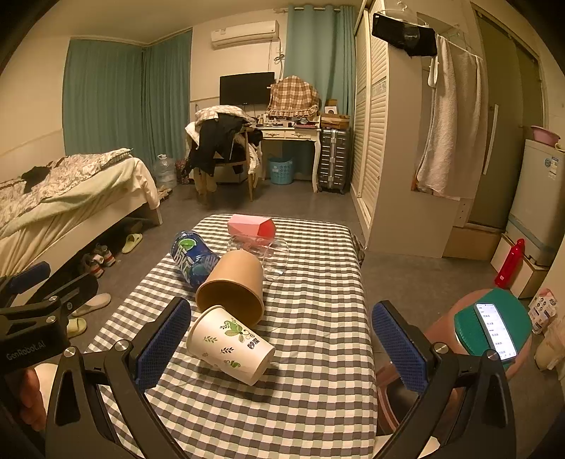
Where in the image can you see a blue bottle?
[191, 260]

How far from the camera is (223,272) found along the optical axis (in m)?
0.26

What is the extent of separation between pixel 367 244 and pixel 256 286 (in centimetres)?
120.8

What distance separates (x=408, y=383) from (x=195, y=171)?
2.19m

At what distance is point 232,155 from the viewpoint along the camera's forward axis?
176.9 centimetres

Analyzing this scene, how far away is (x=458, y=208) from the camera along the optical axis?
1.06 metres

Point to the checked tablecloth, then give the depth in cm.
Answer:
[318,318], 28.8 cm

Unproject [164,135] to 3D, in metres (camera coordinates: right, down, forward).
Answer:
(-1.846, -1.601, 2.785)

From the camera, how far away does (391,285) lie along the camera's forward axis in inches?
41.44

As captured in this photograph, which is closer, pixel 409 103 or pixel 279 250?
pixel 279 250

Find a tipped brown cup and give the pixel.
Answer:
(235, 282)

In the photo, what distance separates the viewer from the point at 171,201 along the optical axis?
2.11 meters

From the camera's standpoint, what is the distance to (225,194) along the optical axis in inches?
88.63

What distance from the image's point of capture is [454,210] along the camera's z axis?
106.0 centimetres

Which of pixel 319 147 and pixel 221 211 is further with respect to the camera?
pixel 319 147

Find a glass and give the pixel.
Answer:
(268, 252)

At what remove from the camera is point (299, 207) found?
196.9 centimetres

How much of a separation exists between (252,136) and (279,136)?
1.321ft

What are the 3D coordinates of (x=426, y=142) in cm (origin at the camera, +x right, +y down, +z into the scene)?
(79.1, -52.1, 92.4)

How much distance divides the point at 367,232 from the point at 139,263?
58.54 inches

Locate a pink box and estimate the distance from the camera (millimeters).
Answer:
[251, 226], 427 millimeters

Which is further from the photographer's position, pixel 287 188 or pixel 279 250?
pixel 287 188

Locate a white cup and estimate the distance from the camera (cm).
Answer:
[230, 344], 19.3 cm
